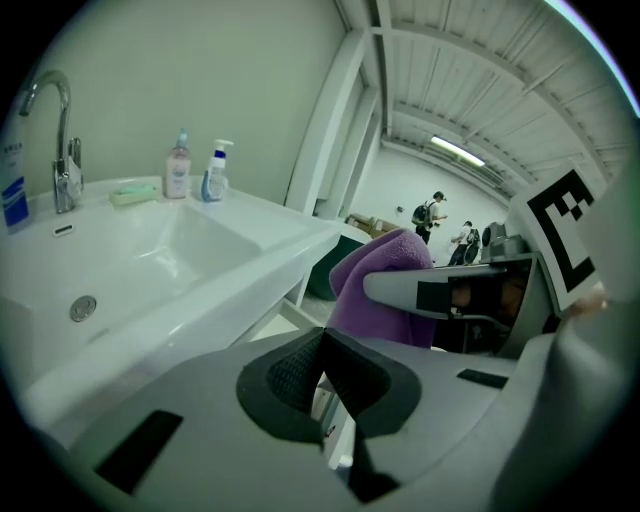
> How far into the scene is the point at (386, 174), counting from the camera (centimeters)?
333.9 cm
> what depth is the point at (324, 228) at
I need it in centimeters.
34.1 cm
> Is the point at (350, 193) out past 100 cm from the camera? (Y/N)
Y
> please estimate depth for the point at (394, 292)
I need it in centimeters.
10.5 cm
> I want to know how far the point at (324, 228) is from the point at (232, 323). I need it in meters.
0.273 m
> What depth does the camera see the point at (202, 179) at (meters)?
0.399 m
